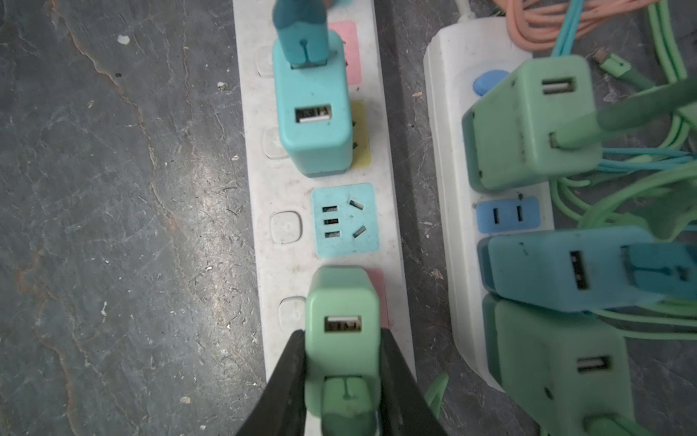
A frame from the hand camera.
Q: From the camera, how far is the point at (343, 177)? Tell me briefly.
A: About 13.0 centimeters.
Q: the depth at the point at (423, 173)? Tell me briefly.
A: Maybe 16.2 centimeters.
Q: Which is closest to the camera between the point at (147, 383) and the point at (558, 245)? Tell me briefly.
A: Going with the point at (558, 245).
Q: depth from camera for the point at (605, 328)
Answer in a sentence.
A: It's 8.6 centimeters away.
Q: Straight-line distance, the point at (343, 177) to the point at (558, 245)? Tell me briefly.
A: approx 9.3 centimeters
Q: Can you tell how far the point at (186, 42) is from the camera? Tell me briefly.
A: Approximately 16.3 centimeters.
